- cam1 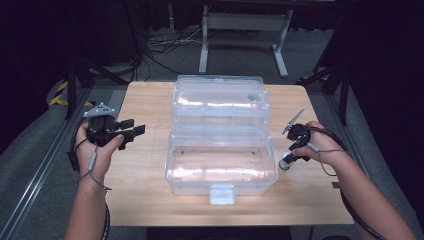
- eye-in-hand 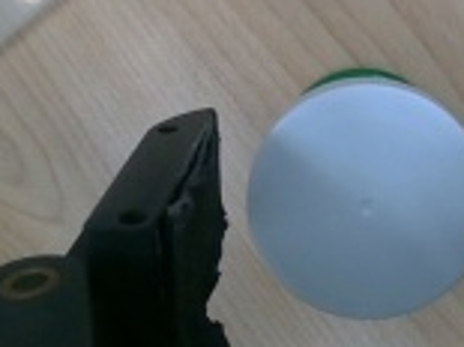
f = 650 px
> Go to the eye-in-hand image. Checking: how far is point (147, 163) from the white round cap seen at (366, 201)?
3.8 centimeters
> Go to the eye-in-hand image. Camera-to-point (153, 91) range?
16.4 centimeters
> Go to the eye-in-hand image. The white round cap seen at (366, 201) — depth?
10.6 centimeters
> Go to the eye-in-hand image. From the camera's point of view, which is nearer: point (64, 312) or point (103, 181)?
point (64, 312)
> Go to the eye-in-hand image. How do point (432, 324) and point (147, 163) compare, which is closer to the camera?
point (147, 163)
